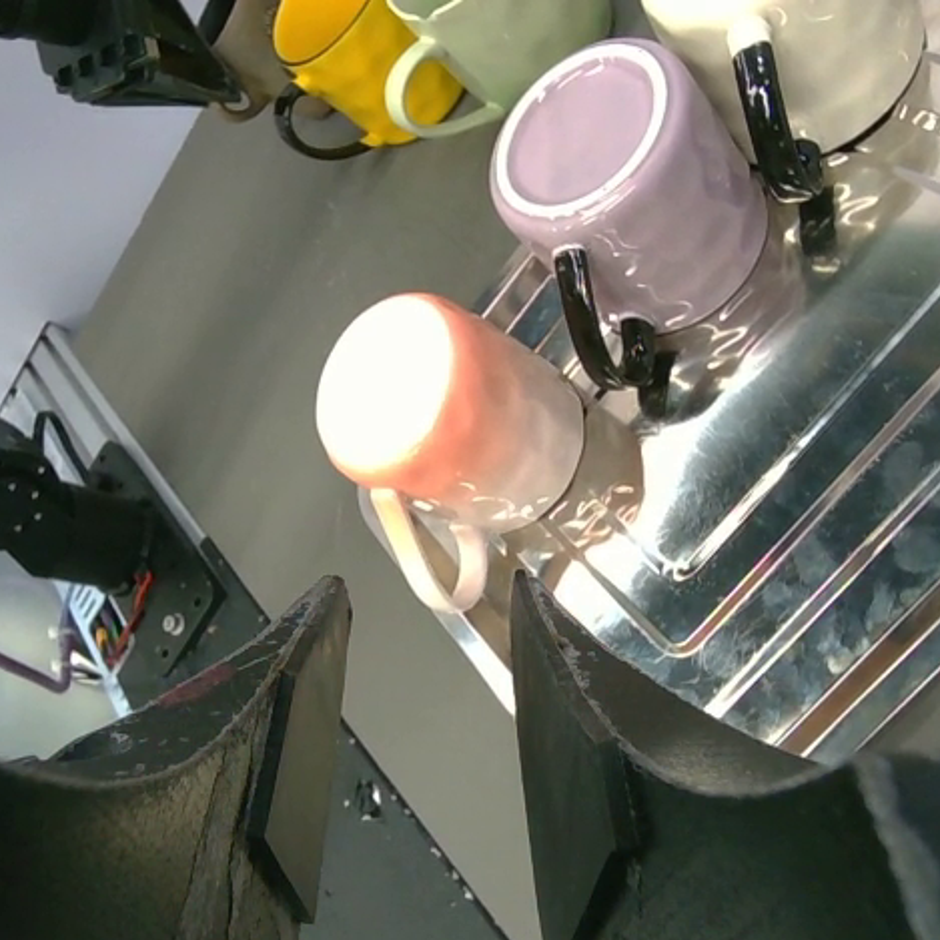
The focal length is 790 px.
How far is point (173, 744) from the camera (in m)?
0.074
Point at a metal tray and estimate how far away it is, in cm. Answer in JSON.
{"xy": [856, 480], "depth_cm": 28.3}
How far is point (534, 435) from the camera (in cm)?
32.1
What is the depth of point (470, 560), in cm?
35.1
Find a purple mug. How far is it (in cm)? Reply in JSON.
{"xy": [620, 179], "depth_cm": 26.9}
